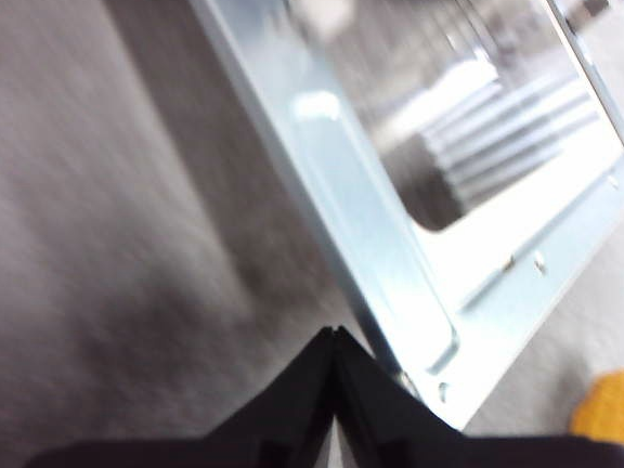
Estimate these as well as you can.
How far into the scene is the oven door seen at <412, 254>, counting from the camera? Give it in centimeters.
Depth: 12.2 cm.
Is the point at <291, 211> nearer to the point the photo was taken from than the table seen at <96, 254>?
No.
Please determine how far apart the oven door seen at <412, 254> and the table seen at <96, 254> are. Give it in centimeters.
Around 8.0 cm.
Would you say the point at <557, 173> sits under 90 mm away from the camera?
No.
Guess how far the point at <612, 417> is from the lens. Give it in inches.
It's 8.7 in away.
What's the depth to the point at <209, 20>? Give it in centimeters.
The depth is 11.1 cm.
